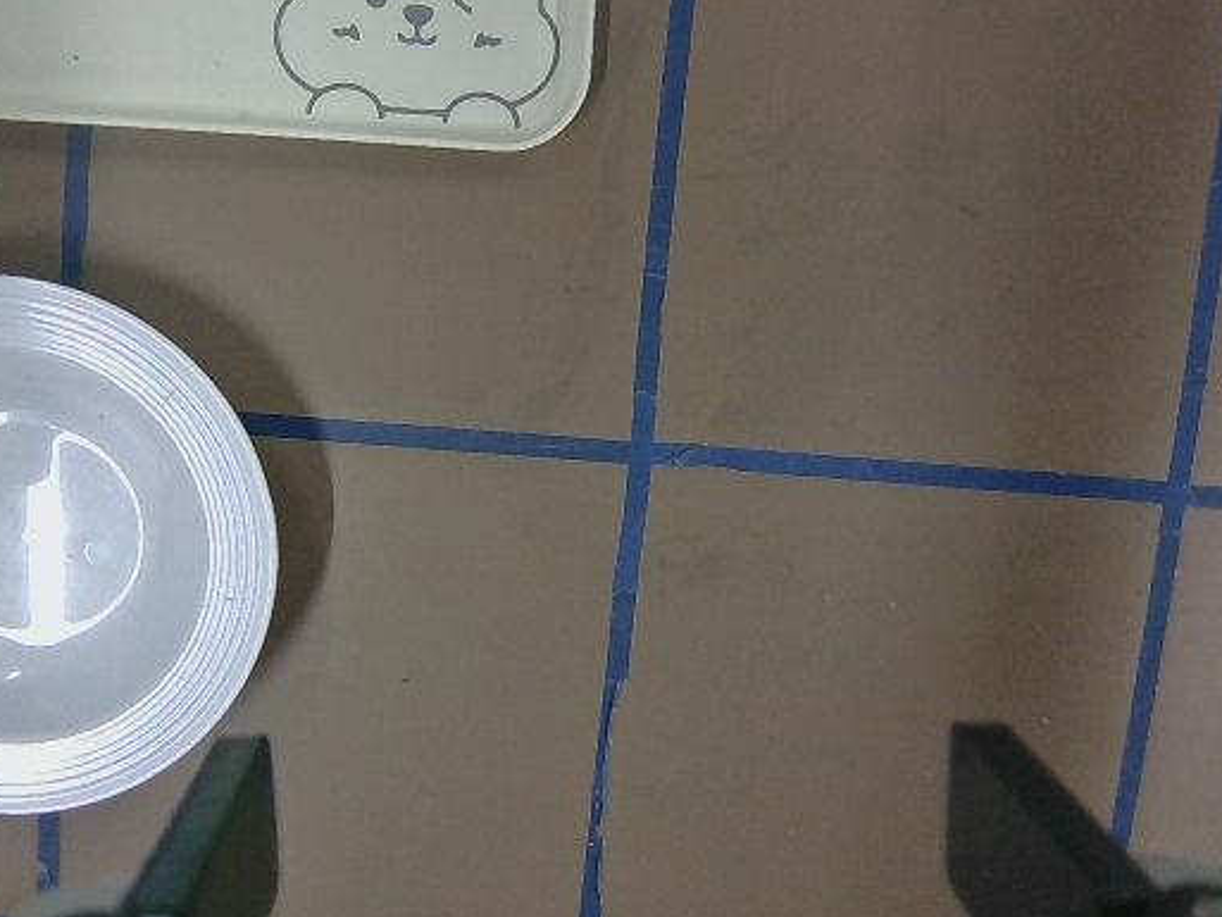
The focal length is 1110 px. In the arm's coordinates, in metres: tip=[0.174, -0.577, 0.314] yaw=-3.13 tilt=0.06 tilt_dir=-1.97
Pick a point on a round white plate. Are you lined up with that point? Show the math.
Round white plate: at (17, 546)
Where the gripper would land: (534, 449)
Offset right in the image ≈ -0.221 m
Offset up in the image ≈ -0.036 m
Image right, in the arm's axes = (cos(yaw), sin(yaw)) = (cos(-3.13), sin(-3.13)) = (-1.000, -0.012)
Image up, in the arm's axes = (-sin(yaw), cos(yaw)) = (0.012, -1.000)
Move = offset right × image right + offset up × image up = -0.221 × (-1.000, -0.012) + (-0.036) × (0.012, -1.000) = (0.221, 0.039) m
Goal = tip + move = (0.174, -0.577) + (0.221, 0.039) = (0.395, -0.538) m
Distance to move = √(0.221² + 0.039²) = 0.224 m
Lined up (within 0.02 m)? 0.224 ≥ 0.02, so no
